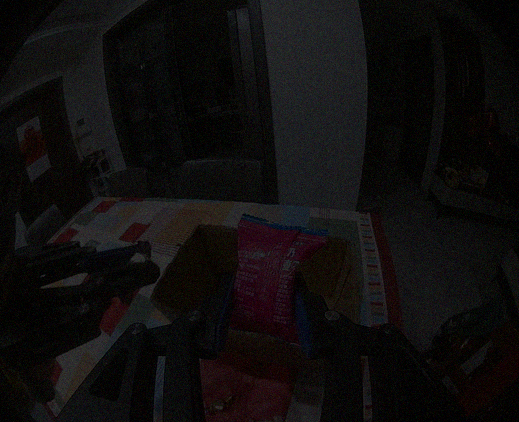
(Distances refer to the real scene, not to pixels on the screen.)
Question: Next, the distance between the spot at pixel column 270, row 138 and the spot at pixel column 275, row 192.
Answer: 0.41 m.

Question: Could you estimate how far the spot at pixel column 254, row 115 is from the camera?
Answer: 1.29 m.

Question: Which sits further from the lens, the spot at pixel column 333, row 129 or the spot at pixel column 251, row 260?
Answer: The spot at pixel column 333, row 129.

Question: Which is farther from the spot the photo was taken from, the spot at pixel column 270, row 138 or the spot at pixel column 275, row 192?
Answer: The spot at pixel column 275, row 192.

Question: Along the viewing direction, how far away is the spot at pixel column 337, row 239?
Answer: 0.25 m.

